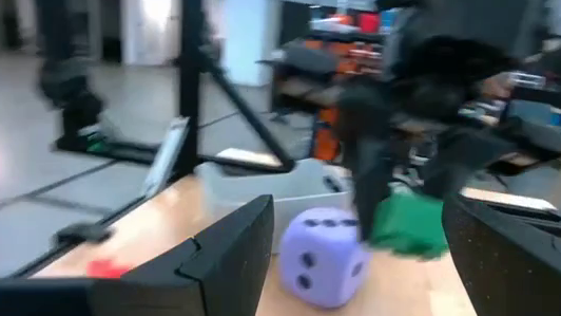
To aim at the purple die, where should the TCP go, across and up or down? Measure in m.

0.011 m to the left, then 0.166 m down

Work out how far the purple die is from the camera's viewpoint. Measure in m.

0.338 m

